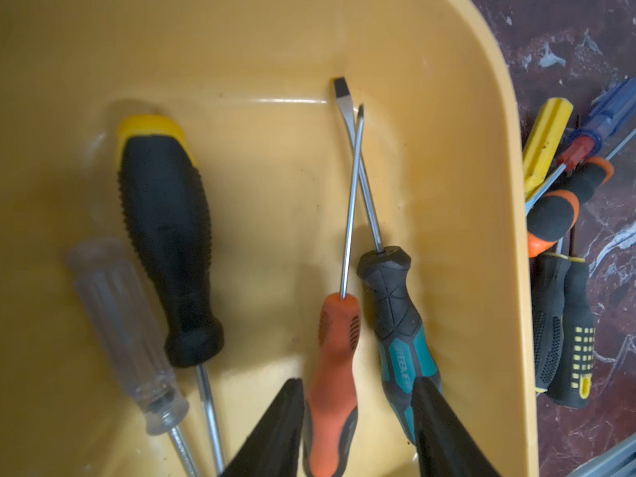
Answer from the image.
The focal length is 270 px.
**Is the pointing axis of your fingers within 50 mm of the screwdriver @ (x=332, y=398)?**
yes

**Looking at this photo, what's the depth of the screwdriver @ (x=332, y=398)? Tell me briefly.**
The screwdriver @ (x=332, y=398) has a depth from the camera of 113 mm.

